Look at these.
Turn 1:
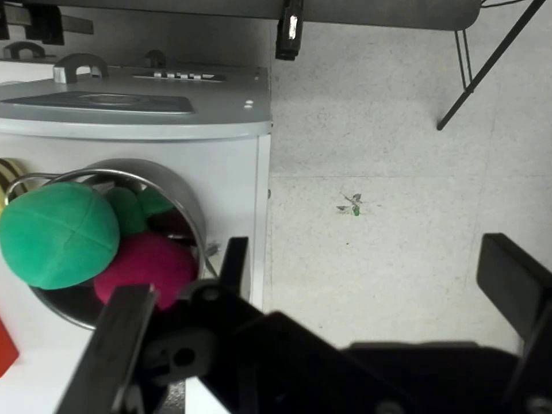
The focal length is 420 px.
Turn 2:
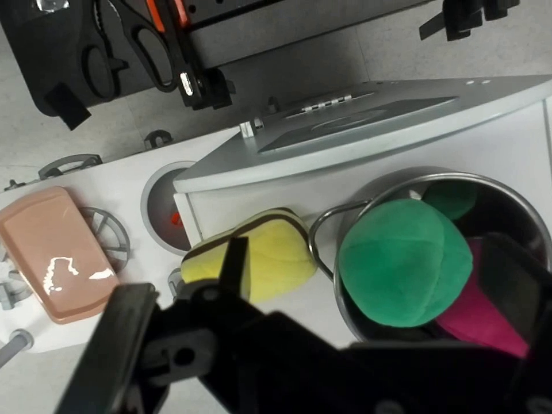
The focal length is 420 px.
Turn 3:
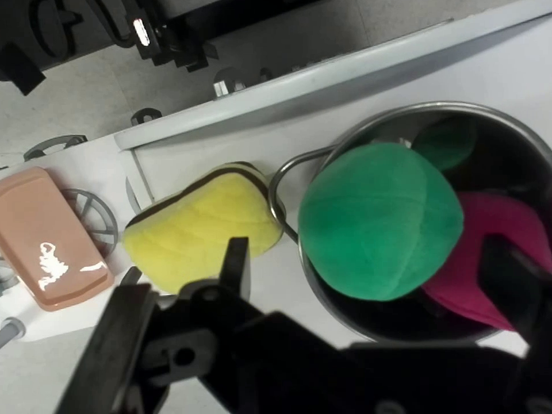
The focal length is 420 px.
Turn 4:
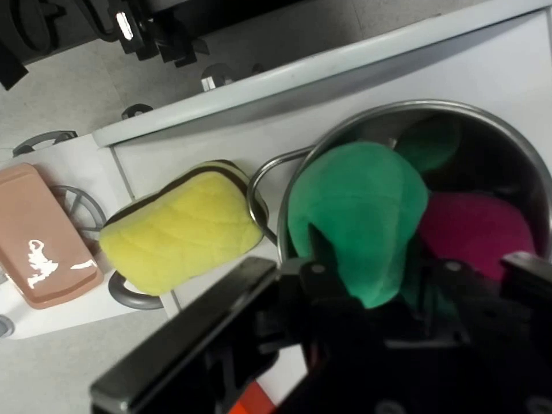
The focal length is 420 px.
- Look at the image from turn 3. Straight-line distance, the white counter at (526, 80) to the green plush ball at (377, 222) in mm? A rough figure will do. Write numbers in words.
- one hundred thirty-four millimetres
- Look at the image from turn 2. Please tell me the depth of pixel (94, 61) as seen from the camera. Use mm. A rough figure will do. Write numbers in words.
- three hundred ninety-seven millimetres
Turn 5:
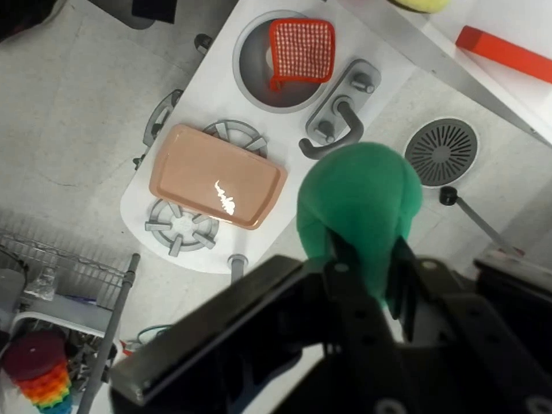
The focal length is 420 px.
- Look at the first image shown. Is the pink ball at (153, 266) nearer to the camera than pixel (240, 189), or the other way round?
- the pink ball at (153, 266)
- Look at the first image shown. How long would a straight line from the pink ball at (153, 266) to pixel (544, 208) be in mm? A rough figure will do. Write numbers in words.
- one thousand one hundred seventy-seven millimetres
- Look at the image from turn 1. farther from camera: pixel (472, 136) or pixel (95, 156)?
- pixel (472, 136)
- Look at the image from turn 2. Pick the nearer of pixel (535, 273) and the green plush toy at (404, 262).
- pixel (535, 273)
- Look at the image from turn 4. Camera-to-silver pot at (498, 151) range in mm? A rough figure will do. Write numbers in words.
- one hundred eighty millimetres
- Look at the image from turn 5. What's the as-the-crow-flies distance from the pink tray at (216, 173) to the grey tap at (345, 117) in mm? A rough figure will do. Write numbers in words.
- two hundred forty-three millimetres
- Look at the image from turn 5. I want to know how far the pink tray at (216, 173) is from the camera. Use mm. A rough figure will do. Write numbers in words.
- seven hundred forty-three millimetres
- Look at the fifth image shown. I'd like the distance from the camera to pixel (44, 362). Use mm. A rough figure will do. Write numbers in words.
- one thousand one hundred fifty-two millimetres
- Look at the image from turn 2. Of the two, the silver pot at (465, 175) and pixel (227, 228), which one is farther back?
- pixel (227, 228)
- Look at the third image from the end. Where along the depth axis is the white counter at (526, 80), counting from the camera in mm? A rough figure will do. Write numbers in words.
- two hundred thirteen millimetres
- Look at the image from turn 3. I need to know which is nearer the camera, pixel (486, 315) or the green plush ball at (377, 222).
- the green plush ball at (377, 222)
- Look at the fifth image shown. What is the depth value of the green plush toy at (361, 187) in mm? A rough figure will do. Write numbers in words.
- one hundred forty-eight millimetres
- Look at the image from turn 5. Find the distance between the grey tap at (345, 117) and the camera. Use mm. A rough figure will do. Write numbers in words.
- six hundred fifty-six millimetres
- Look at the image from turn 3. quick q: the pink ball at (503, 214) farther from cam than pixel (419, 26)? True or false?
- false
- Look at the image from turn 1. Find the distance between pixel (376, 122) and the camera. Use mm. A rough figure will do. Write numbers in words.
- one thousand sixty-three millimetres
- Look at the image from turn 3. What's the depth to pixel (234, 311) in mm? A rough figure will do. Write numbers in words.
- one hundred ten millimetres
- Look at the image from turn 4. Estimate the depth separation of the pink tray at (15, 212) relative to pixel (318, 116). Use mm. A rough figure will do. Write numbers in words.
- four hundred twenty-nine millimetres
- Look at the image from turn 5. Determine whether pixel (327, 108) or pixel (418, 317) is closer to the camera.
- pixel (418, 317)
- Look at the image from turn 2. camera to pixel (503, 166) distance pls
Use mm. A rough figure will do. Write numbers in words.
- two hundred sixty-five millimetres
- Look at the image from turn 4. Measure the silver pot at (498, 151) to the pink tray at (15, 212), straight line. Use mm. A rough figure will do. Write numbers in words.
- six hundred eighty-one millimetres
